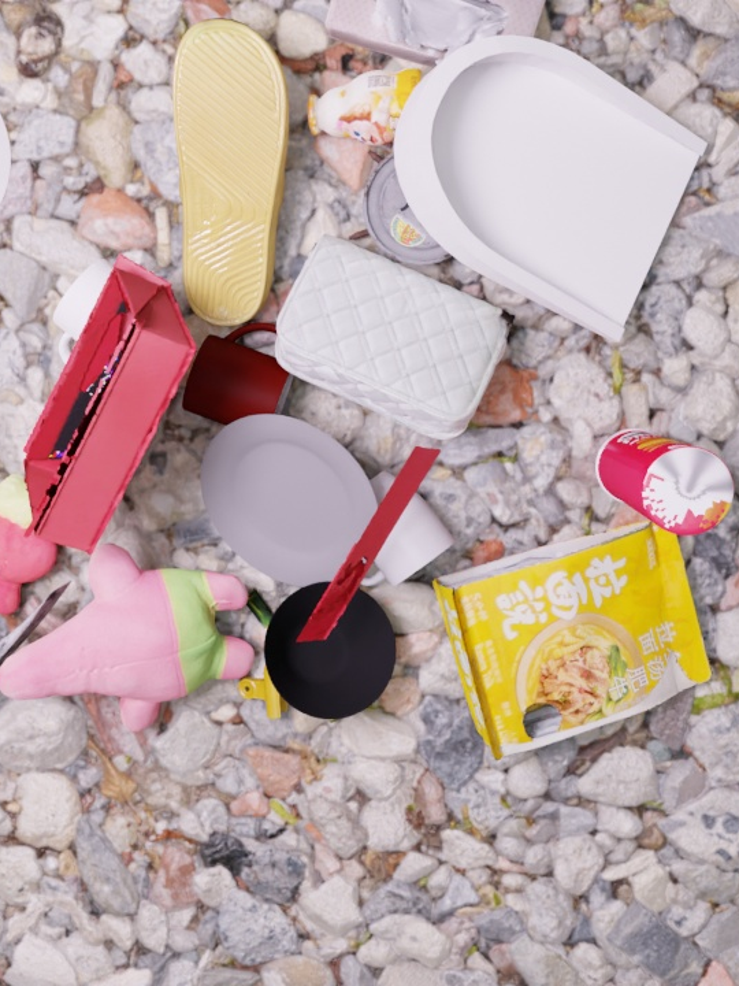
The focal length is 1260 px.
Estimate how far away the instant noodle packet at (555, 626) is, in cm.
113.7
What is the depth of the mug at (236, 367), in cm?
113.9
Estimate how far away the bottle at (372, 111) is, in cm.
110.3
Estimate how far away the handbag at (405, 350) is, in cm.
110.9
